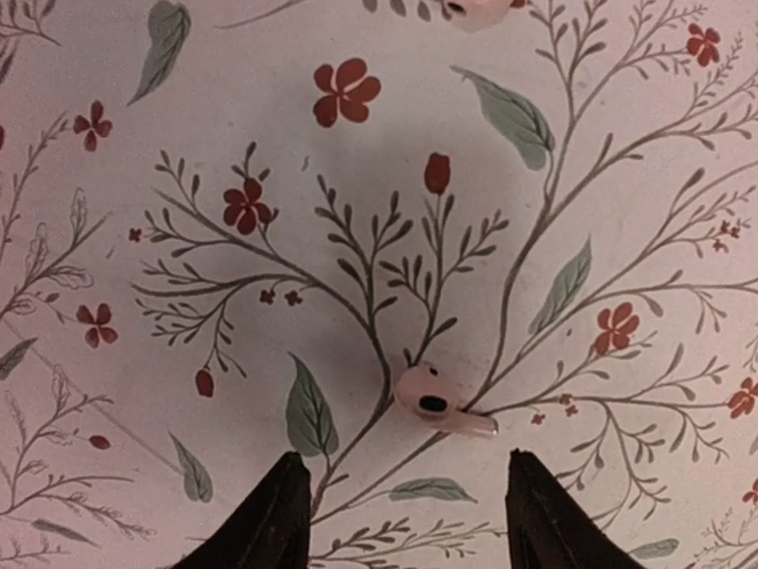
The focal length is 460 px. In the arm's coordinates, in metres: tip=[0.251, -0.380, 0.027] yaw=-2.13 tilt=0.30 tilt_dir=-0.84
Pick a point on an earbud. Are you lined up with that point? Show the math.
Earbud: at (425, 395)
Going straight down, the gripper lands at: (401, 420)
Error right in the image: about 0.007 m
Error up in the image: about 0.008 m
Image right, in the arm's axes = (cos(yaw), sin(yaw)) = (cos(-2.13), sin(-2.13)) = (-0.531, -0.848)
Image up, in the arm's axes = (-sin(yaw), cos(yaw)) = (0.848, -0.531)
Move = error right * image right + error up * image up = 0.007 * (-0.531, -0.848) + 0.008 * (0.848, -0.531) = (0.003, -0.010) m
Goal = tip + move = (0.251, -0.380) + (0.003, -0.010) = (0.254, -0.390) m
Distance to move = sqrt(0.003^2 + (-0.010)^2) = 0.010 m
Lined up (within 0.02 m)? 0.010 < 0.02, so yes
